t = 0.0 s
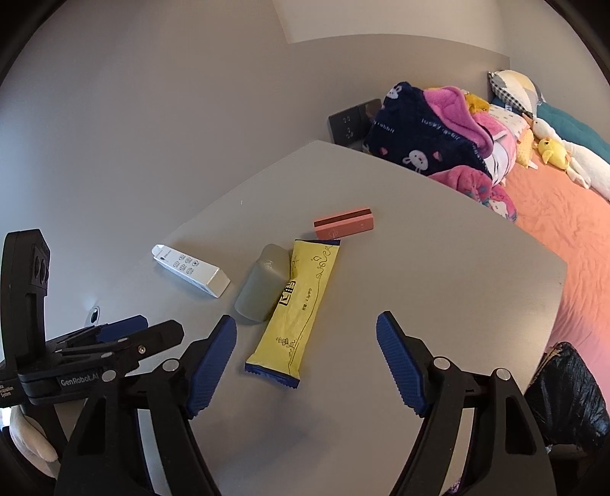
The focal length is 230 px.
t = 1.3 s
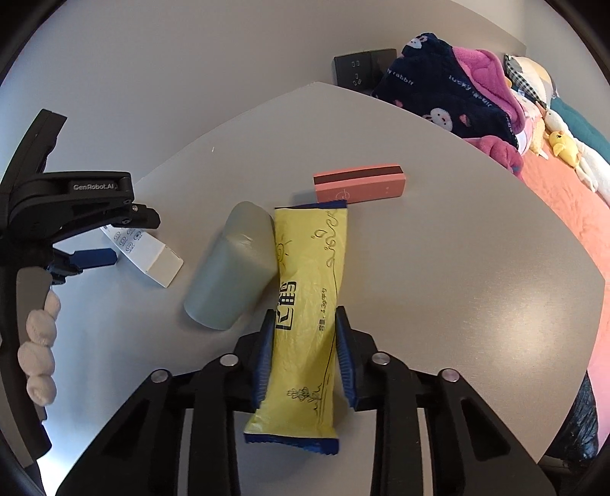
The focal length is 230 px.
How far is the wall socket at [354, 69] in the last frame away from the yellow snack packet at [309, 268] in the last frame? That's roughly 16.0in.
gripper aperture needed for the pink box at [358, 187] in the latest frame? 1.0in
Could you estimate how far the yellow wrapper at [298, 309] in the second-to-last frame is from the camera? Around 7.4in.
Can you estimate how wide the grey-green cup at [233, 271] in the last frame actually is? I'd say 1.4in.
